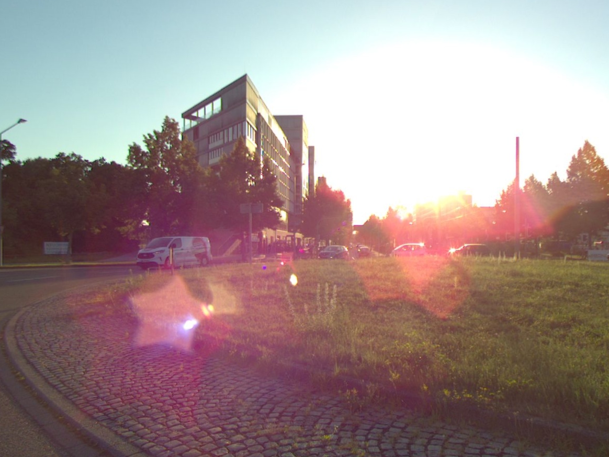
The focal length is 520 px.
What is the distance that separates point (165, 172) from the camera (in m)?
50.9

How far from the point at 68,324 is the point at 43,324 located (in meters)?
0.56

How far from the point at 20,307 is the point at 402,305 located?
897 cm

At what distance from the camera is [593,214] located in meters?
65.1

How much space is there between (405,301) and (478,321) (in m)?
2.31

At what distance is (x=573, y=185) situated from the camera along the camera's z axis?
6666 cm

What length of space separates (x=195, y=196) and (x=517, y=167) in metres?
26.8

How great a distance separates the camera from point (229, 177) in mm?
53558

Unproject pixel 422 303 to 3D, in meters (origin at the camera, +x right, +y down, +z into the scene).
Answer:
(2.17, 1.33, 9.50)

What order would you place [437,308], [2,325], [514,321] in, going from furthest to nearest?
1. [2,325]
2. [437,308]
3. [514,321]

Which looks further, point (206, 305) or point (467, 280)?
point (467, 280)

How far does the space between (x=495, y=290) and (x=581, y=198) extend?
63.6m

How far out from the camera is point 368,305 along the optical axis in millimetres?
9715

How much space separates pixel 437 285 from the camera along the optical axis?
12712 mm

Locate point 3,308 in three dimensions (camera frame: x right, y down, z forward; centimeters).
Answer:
(-691, 179, 1217)

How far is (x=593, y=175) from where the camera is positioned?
67441 mm

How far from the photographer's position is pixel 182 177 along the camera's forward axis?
49661mm

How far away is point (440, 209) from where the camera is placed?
56.7 metres

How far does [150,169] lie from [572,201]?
52140 millimetres

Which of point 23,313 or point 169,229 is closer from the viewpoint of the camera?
point 23,313

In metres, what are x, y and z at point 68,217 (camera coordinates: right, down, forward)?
(-19.76, -0.87, 44.26)

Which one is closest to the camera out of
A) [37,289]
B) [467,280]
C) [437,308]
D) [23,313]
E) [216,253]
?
[437,308]

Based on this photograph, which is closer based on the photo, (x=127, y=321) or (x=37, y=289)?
(x=127, y=321)
